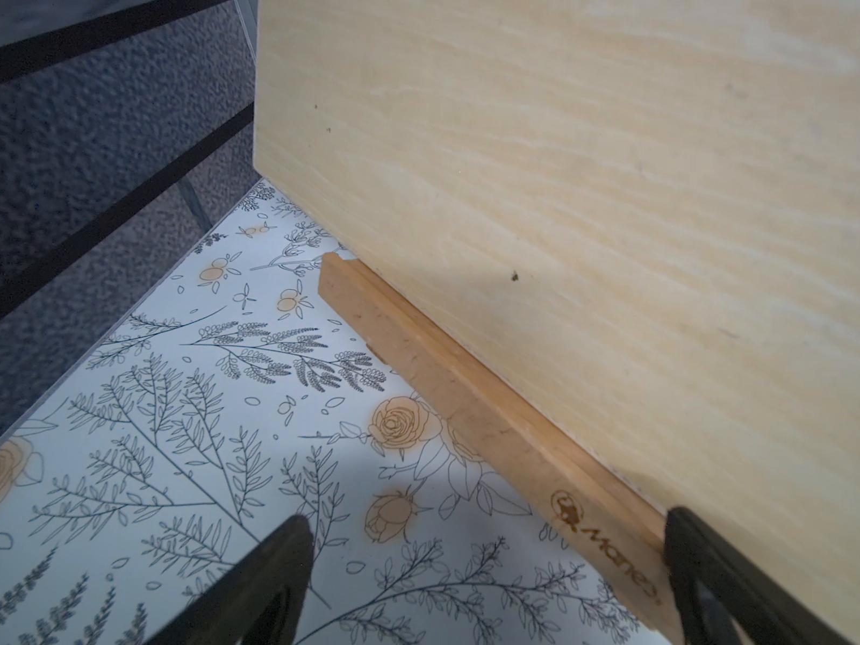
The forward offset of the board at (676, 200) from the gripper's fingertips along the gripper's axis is 3.0 cm.
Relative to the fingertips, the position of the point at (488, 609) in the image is lower.
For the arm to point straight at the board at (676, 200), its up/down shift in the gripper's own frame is 7.2 cm up.
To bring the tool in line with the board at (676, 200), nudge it right.
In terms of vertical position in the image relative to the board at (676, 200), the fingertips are further down.
